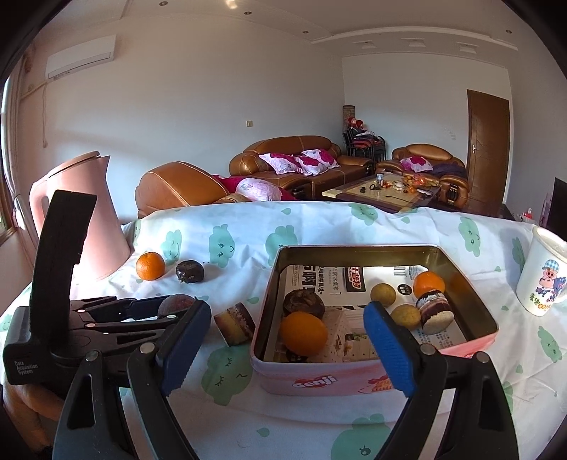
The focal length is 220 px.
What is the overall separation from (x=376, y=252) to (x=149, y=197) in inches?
63.77

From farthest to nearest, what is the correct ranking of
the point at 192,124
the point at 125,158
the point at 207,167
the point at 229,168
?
the point at 229,168 > the point at 207,167 > the point at 192,124 > the point at 125,158

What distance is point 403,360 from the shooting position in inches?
2.50

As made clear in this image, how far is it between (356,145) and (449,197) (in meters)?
1.93

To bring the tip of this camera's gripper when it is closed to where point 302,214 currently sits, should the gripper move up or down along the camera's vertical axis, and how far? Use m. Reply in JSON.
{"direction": "up", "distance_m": 0.077}

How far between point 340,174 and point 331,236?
2.60m

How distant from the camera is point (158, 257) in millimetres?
283

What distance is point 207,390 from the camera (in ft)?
0.46

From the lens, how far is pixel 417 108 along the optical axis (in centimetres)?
292.8

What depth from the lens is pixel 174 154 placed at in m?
2.01

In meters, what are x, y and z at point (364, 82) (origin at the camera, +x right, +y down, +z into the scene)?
(1.605, -3.315, 3.342)

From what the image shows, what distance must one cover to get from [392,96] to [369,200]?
131.68 inches

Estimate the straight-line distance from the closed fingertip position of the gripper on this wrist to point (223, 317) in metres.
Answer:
0.08

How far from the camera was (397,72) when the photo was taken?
9.186 ft

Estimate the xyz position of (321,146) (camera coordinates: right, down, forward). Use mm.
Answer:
(579, -1580, 3254)

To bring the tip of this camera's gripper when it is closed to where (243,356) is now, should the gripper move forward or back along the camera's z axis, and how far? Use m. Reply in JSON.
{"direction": "forward", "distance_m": 0.043}

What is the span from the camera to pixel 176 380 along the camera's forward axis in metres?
0.06

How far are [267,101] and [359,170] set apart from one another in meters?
1.69

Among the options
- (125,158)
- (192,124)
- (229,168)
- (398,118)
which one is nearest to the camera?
(125,158)

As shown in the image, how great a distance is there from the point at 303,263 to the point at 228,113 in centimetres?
271.5

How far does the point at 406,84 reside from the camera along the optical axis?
2818 mm

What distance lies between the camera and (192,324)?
3.36 inches

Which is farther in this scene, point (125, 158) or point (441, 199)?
point (441, 199)

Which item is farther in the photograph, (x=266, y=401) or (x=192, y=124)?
(x=192, y=124)

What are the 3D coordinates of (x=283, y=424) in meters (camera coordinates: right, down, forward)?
(-0.002, 0.129, 0.116)

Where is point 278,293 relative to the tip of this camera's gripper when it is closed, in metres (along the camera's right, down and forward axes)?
(-0.010, 0.019, 0.110)

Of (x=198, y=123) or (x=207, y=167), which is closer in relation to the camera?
(x=198, y=123)
